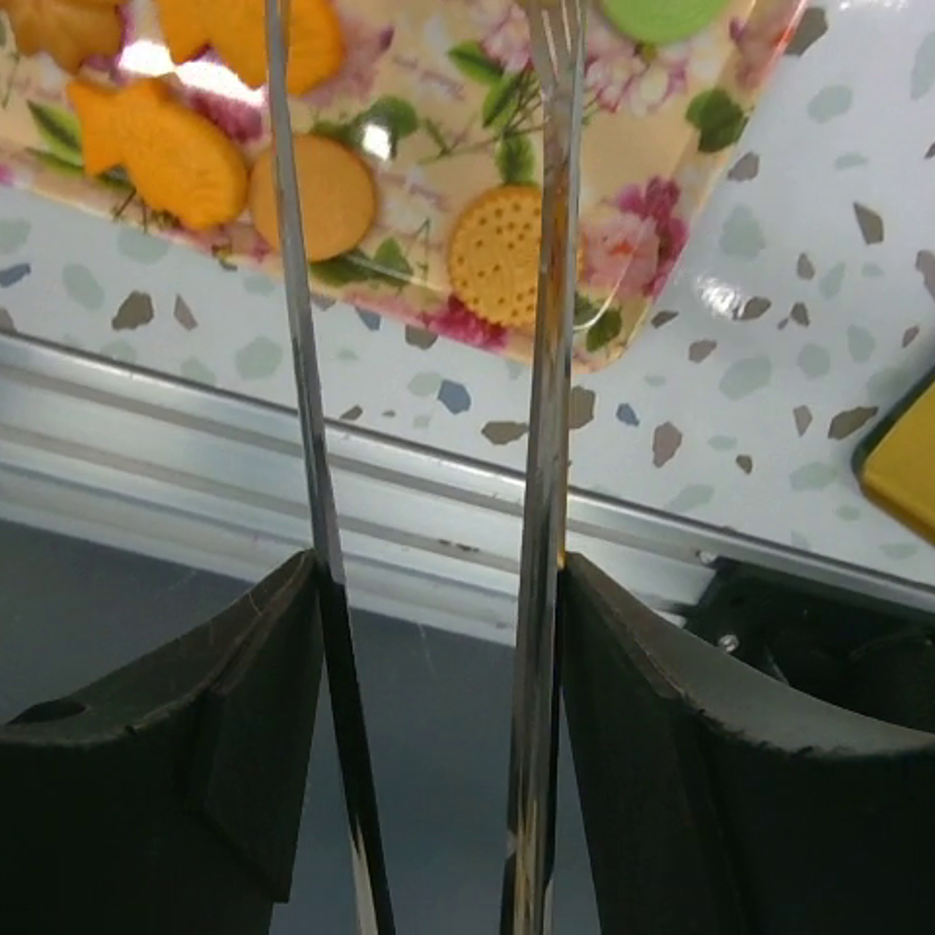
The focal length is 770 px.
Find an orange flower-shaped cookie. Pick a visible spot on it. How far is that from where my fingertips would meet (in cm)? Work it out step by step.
Where the fingertips would meet: pixel (440, 571), depth ~ 14.9 cm
Orange flower-shaped cookie: pixel (74, 30), depth ~ 23.3 cm
Ahead = object depth - fingertip depth = 23.3 - 14.9 = 8.4 cm
Right of the fingertips ~ -11.4 cm
Down from the fingertips ~ -15.6 cm
Distance = sqrt(ahead**2 + right**2 + down**2) = sqrt(8.4**2 + (-11.4)**2 + (-15.6)**2) = 21.1 cm
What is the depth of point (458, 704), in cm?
39.0
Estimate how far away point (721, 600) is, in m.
0.347
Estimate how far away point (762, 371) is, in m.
0.299
